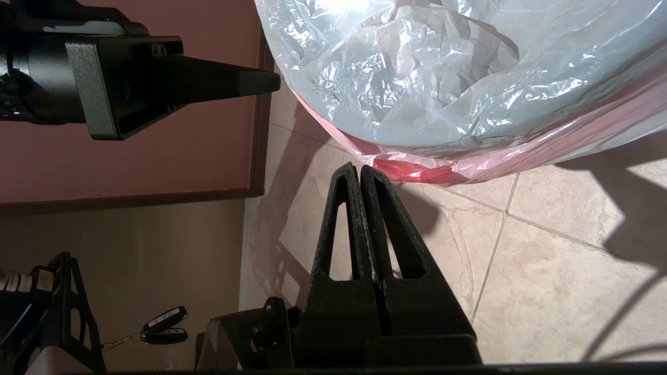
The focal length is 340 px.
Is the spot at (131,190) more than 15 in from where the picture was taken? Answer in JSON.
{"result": true}
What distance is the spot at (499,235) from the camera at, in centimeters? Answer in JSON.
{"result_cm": 38.8}
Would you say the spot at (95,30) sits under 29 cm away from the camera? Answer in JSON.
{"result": true}
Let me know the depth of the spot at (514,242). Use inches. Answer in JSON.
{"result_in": 14.8}
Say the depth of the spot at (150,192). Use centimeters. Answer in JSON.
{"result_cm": 75.7}
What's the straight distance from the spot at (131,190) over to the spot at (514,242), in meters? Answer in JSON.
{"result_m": 0.744}
